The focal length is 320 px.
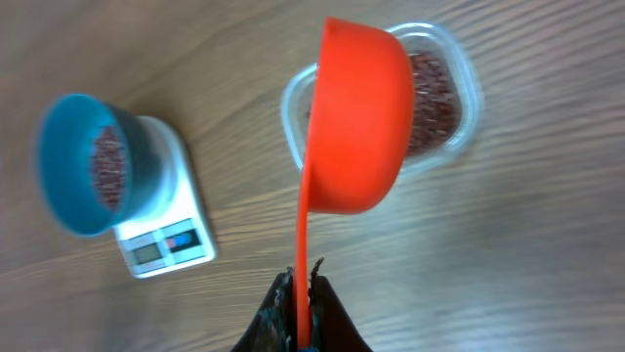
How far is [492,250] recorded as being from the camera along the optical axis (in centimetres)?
30.0

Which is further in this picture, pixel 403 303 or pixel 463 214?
pixel 403 303

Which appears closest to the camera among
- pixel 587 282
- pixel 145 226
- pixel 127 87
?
pixel 587 282

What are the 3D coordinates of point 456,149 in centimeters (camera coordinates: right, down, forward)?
(11.3, -2.0, 24.4)

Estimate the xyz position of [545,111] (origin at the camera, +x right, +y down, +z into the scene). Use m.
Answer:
(0.208, -0.055, 0.277)

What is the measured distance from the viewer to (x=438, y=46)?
253 millimetres

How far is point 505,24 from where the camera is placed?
28.4 cm

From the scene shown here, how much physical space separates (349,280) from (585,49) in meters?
0.307

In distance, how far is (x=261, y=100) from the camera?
1.267 ft

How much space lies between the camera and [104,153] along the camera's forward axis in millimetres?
421

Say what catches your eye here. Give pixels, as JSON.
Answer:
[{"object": "scoop", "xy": [356, 127]}]

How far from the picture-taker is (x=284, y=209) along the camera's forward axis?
38.4cm

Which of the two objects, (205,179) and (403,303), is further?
(205,179)

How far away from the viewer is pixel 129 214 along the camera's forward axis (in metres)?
0.369

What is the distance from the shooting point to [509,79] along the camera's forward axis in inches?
11.27

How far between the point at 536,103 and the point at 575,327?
0.202 meters

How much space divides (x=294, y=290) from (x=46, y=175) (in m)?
0.466

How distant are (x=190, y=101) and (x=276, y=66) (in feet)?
0.447
